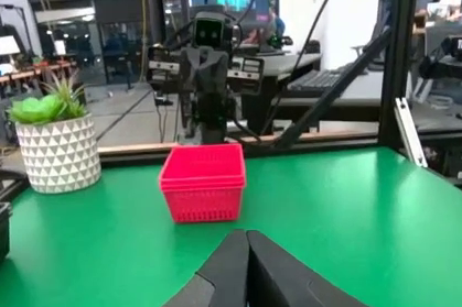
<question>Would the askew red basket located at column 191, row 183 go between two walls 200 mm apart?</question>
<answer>Yes.</answer>
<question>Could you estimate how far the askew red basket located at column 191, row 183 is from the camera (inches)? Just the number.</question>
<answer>18.2</answer>
